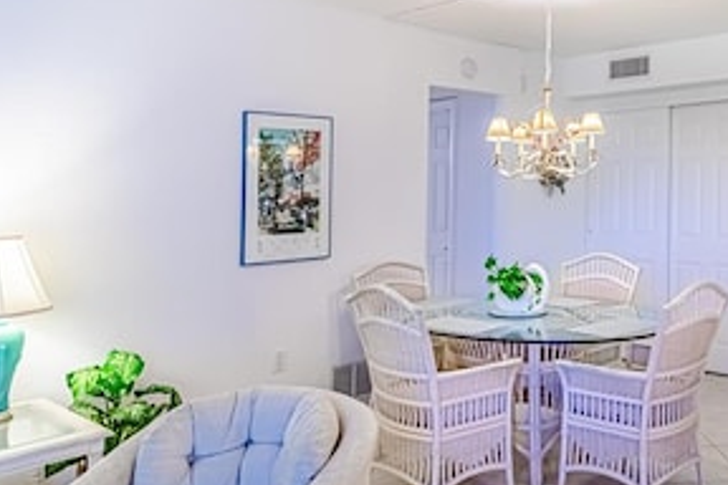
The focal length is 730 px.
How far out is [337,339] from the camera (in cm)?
471

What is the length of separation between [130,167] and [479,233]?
2.82 metres

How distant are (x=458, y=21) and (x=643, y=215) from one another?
2232 mm

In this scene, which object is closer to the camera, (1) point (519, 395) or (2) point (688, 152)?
(1) point (519, 395)

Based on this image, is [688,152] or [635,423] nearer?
[635,423]

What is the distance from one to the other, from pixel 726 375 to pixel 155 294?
3.97 m

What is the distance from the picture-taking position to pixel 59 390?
375 centimetres

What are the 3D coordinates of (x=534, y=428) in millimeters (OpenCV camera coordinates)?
(837, 895, 3463)

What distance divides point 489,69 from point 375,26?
1076mm

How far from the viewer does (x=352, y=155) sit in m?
4.71

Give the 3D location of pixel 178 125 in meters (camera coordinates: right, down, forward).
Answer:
(-0.93, -0.63, 4.07)

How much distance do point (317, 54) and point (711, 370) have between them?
3698mm

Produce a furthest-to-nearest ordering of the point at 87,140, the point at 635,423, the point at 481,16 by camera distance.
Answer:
the point at 481,16 → the point at 87,140 → the point at 635,423

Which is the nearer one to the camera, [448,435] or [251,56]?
[448,435]

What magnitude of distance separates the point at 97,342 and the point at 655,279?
3908mm

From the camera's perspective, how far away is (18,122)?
11.8 feet

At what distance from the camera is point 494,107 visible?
559 cm

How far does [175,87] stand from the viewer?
4.04 meters

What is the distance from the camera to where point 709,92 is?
16.4 feet

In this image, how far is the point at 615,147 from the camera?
5744 millimetres

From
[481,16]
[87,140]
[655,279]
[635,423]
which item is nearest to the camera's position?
[635,423]

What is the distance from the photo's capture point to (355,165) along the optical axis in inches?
186

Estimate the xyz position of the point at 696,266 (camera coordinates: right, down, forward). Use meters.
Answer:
(2.55, 0.19, 5.20)
